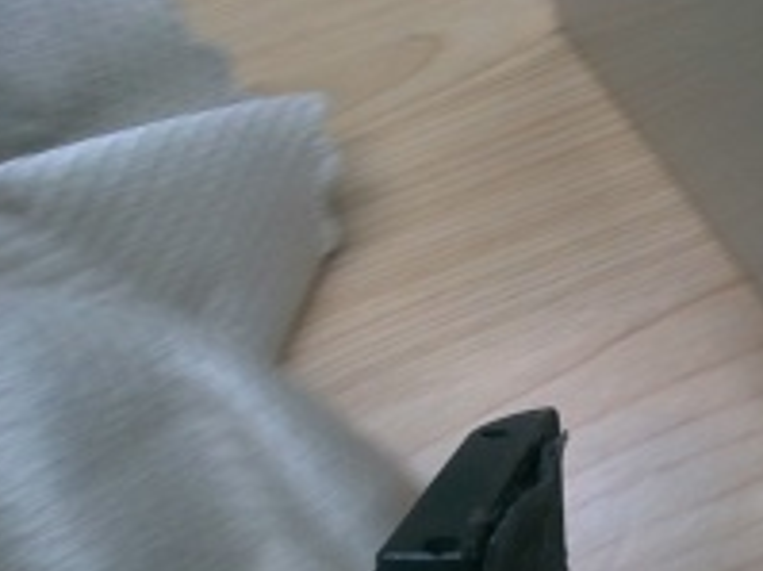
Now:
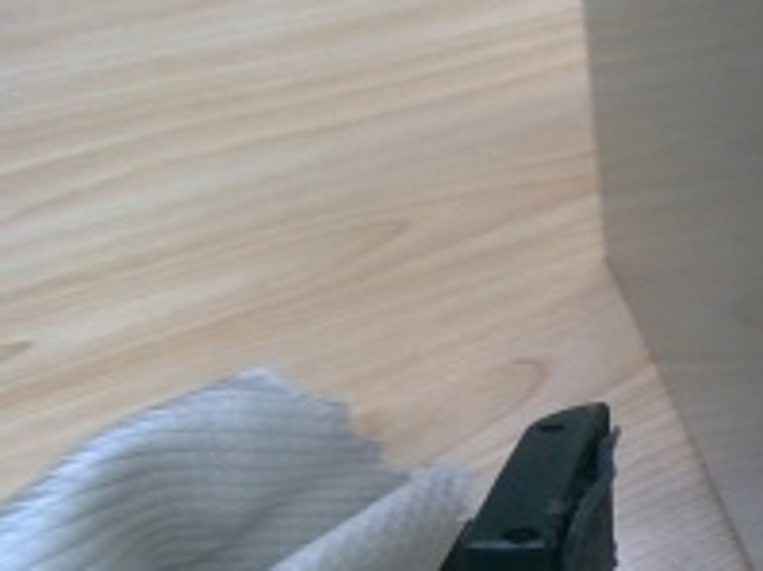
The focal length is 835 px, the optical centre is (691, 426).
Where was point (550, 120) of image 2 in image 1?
out of view
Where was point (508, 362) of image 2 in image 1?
[400, 36]
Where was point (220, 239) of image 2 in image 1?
out of view
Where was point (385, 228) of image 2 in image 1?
out of view
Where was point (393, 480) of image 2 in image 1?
[254, 116]
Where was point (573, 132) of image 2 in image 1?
out of view
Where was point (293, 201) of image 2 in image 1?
out of view
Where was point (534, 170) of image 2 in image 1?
out of view
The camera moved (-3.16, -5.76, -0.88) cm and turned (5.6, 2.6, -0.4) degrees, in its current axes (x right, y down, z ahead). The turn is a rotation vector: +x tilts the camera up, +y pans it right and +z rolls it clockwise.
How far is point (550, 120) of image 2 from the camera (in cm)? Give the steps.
In image 1: out of view, so can't triangulate
Estimated depth ≈ 26.0 cm
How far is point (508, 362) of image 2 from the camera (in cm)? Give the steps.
In image 1: (400, 36)
Lens distortion: small
Without the rotation = (400, 36) rotated by (-5.6, -2.6, 0.4) degrees = (372, 124)
Shift in y = 124 - 362 = -238 px
Pixels from centre = 124 - 426 = -302 px
Depth = (focal length · move down - pixels from centre · move ahead) / shift = (835 · (-5.76) - (-302) · (-0.88)) / (-238) = (-4809.6 - 265.76) / (-238) = -5075.36 / (-238) = 21.3 cm
